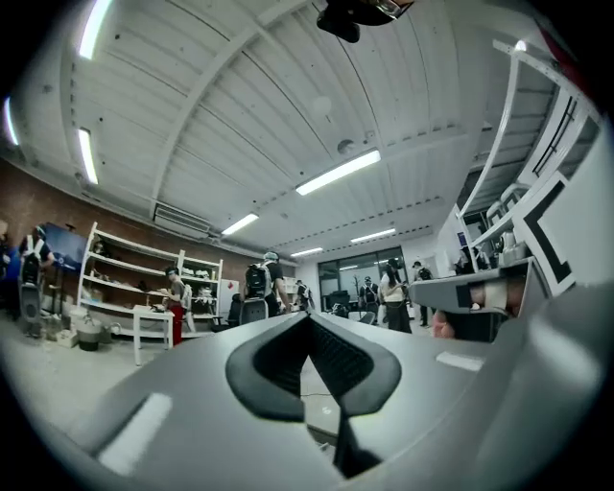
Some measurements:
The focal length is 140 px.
- 3D dist the panelled ceiling seen at (240, 115) to the spot at (177, 273) (feet): 9
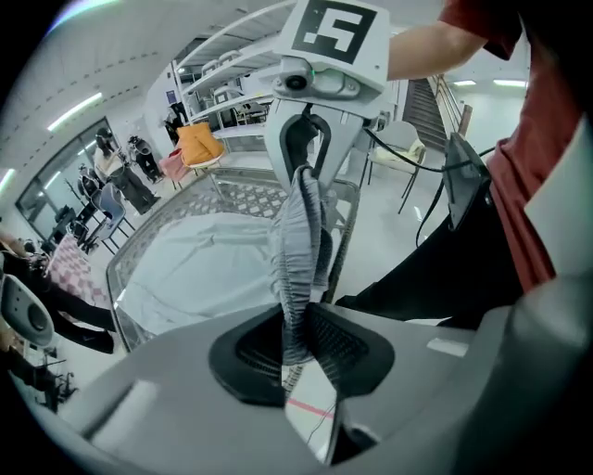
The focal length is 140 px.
- 3D dist the spot at (338, 138) to the spot at (369, 186) (feet): 6
